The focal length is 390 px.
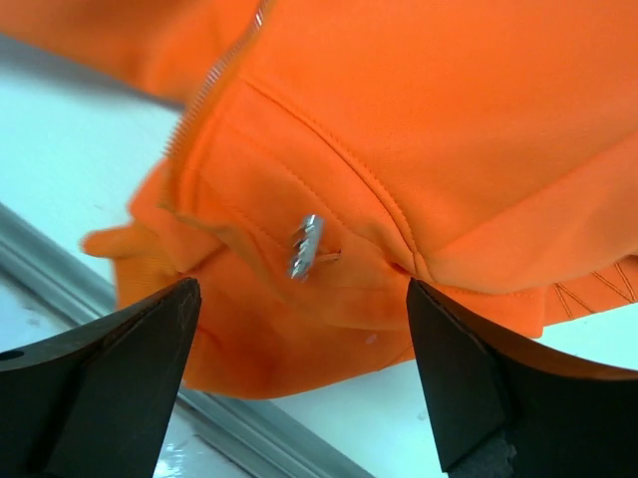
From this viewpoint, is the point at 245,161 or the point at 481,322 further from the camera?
the point at 245,161

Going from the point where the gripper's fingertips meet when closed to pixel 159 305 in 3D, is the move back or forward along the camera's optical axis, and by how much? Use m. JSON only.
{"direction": "back", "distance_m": 0.036}

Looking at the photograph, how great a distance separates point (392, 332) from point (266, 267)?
7.7cm

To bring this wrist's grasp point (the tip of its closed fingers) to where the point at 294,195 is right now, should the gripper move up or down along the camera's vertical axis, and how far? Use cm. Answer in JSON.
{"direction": "up", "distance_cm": 4.0}

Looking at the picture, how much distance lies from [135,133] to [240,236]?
0.10 m

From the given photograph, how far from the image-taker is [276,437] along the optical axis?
0.825ft

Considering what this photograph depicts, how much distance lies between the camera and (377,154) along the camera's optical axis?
177 millimetres

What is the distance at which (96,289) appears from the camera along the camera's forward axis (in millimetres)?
242

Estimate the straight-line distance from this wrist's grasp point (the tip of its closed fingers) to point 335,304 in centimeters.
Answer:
5.4

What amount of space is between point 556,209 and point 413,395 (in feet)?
0.45

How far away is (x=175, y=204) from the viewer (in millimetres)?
187

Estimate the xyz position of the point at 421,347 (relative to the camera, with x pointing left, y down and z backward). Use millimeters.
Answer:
(-35, 35, -132)

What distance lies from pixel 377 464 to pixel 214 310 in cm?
14.6

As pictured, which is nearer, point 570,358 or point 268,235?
point 570,358

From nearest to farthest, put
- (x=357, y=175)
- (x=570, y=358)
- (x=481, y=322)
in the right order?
(x=570, y=358)
(x=481, y=322)
(x=357, y=175)

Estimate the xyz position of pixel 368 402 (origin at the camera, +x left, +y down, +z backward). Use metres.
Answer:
(-0.031, 0.099, -0.243)

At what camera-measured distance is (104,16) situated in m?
0.19

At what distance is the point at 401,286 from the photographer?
0.20 metres

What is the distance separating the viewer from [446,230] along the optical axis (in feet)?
0.59

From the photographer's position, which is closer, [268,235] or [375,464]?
[268,235]

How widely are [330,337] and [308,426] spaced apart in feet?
0.24

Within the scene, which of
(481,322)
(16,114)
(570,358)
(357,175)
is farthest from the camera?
(16,114)

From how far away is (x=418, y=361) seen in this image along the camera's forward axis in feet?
0.44

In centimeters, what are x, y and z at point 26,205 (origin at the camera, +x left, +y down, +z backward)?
(17.8, -2.4, -23.4)

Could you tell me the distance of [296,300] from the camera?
0.20 m

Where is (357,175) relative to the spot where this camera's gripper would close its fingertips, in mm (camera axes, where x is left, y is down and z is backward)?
(-24, -48, -29)

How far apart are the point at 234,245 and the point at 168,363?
0.08 meters
